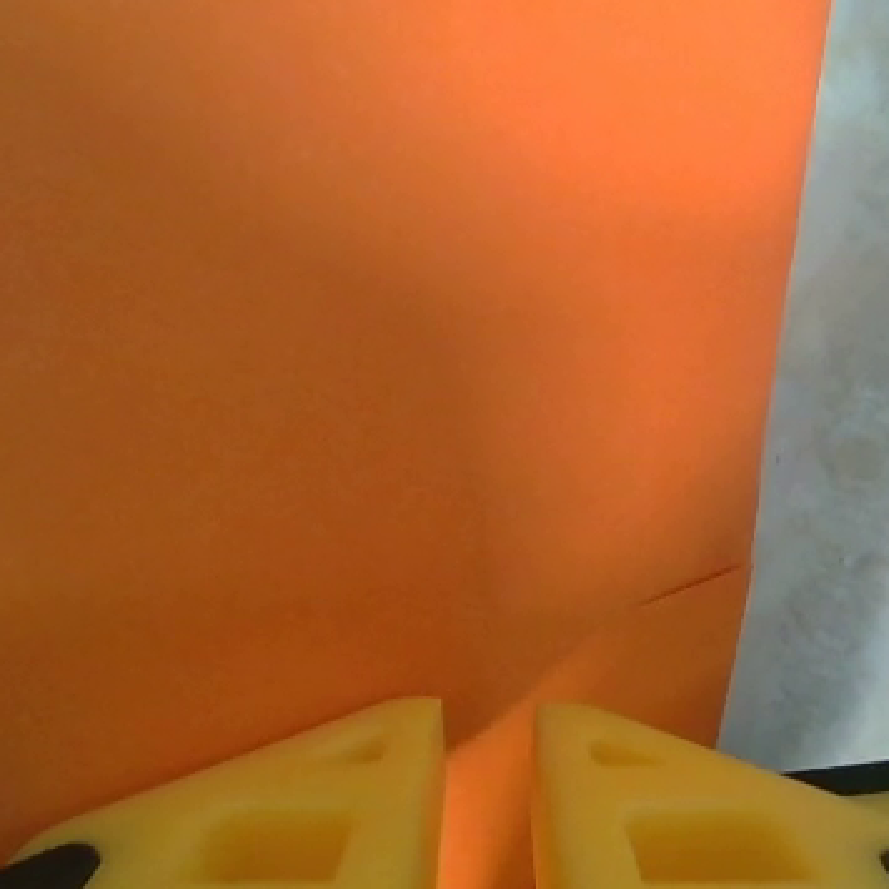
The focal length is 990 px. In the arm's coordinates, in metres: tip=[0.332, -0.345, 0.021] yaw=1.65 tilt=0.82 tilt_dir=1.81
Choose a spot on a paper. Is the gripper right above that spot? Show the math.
Paper: at (321, 276)
Where the gripper would land: (458, 727)
Offset right in the image ≈ -0.012 m
Offset up in the image ≈ 0.046 m
Image right, in the arm's axes = (cos(yaw), sin(yaw)) = (cos(1.65), sin(1.65)) = (-0.079, 0.997)
Image up, in the arm's axes = (-sin(yaw), cos(yaw)) = (-0.997, -0.079)
Move = offset right · image right + offset up · image up = -0.012 · (-0.079, 0.997) + 0.046 · (-0.997, -0.079) = (-0.045, -0.016) m
Target = tip + move = (0.332, -0.345) + (-0.045, -0.016) = (0.287, -0.361) m
Length of the move = √((-0.045)² + (-0.016)²) = 0.048 m
Lined up (within 0.02 m)? 0.048 ≥ 0.02, so no
